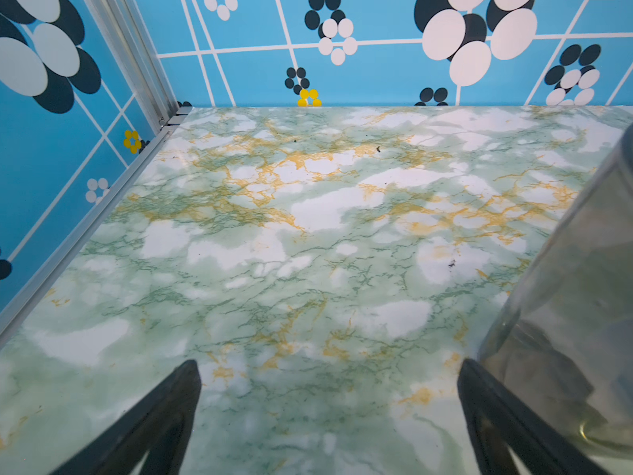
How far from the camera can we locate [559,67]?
364mm

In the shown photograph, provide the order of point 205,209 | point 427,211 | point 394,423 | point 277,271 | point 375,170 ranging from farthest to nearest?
point 375,170 > point 205,209 > point 427,211 > point 277,271 > point 394,423

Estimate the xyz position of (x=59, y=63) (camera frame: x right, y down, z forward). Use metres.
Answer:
(-0.286, -0.181, 0.294)

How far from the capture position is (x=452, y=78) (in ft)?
1.26

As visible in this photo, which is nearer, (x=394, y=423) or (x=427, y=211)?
(x=394, y=423)

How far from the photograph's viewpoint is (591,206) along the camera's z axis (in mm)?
78

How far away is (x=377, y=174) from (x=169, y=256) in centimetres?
22.0

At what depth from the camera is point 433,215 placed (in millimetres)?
250

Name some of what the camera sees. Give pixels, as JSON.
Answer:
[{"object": "grey glass", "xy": [609, 288]}]

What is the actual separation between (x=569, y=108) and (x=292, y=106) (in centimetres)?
40.3

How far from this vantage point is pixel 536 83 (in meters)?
0.38

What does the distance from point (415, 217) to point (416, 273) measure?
5.8 cm

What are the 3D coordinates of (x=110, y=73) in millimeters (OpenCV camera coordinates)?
(-277, -207, 354)

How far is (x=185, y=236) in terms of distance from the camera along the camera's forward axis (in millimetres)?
253

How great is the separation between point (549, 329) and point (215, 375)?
7.18 inches

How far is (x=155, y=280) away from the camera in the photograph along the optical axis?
0.23 metres

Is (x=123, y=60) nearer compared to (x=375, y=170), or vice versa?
(x=375, y=170)

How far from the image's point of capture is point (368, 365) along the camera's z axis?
178 mm
